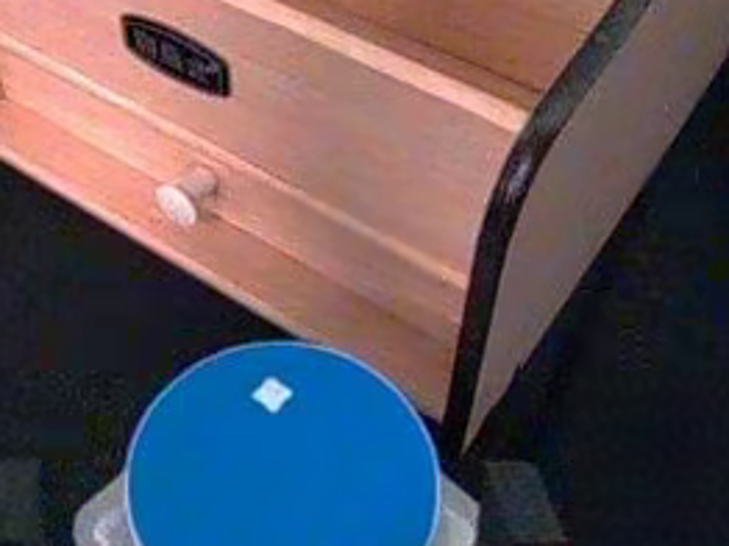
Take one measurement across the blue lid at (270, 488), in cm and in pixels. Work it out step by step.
Real size ~ 5.0 cm
Edges: (129, 488), (438, 488)
Apparent size = 438 - 129 = 309 px
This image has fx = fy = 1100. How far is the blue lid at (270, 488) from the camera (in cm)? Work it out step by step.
Depth = focal length * real size / apparent size = 1100 * 5.0 / 309 = 17.8 cm
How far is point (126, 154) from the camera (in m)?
0.294
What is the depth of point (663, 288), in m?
0.269
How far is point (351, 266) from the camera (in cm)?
25.7
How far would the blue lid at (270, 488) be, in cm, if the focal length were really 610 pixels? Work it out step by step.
Depth = focal length * real size / apparent size = 610 * 5.0 / 309 = 9.9 cm
